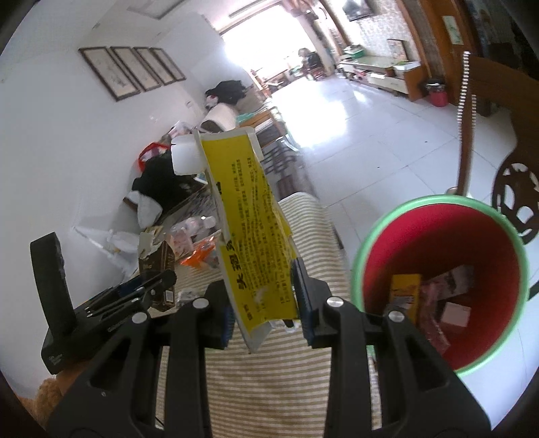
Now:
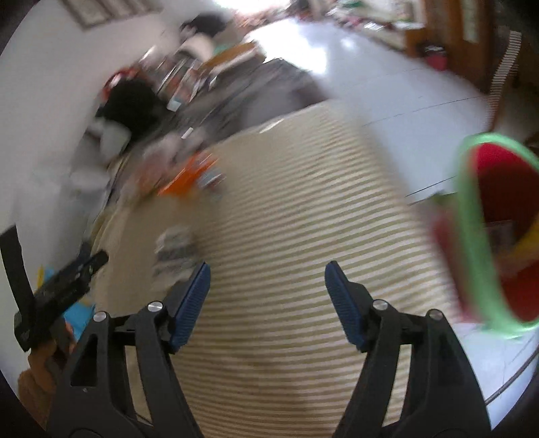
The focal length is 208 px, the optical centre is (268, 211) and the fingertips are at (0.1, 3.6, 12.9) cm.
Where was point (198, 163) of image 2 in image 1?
[208, 243]
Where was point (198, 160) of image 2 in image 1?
[208, 241]
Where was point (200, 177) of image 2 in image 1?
[208, 255]
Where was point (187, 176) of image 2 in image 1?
[200, 252]
